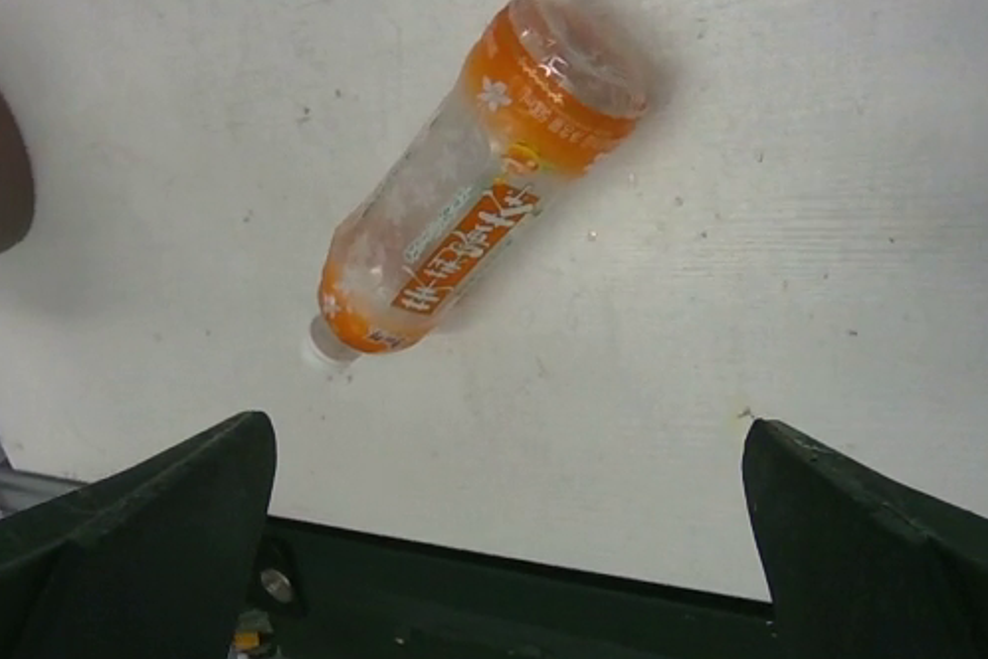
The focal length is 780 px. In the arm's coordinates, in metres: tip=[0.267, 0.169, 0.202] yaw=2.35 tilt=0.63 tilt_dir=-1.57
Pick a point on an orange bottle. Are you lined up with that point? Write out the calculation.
Orange bottle: at (549, 94)
Going straight down, the gripper lands at: (744, 190)
Gap right in the image ≈ -0.057 m
Gap up in the image ≈ 0.041 m
Image right, in the arm's axes = (cos(yaw), sin(yaw)) = (cos(2.35), sin(2.35)) = (-0.703, 0.711)
Image up, in the arm's axes = (-sin(yaw), cos(yaw)) = (-0.711, -0.703)
Move = gap right × image right + gap up × image up = -0.057 × (-0.703, 0.711) + 0.041 × (-0.711, -0.703) = (0.011, -0.069) m
Goal = tip + move = (0.267, 0.169) + (0.011, -0.069) = (0.278, 0.100) m
Distance to move = √(0.011² + (-0.069)²) = 0.070 m
Lined up (within 0.02 m)? 0.070 ≥ 0.02, so no
